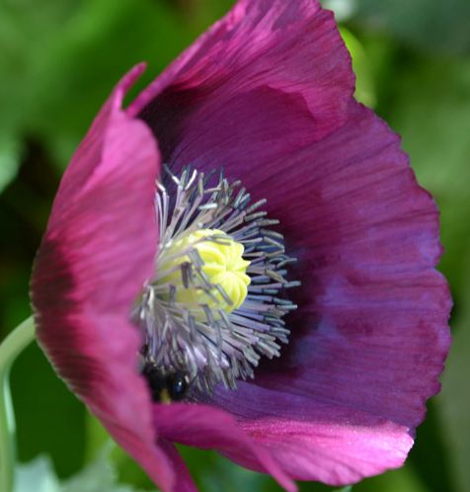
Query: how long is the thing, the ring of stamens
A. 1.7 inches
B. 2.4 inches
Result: A
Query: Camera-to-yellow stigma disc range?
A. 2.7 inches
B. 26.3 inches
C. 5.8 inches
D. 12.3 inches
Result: D
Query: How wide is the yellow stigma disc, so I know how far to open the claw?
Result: 0.6 inches
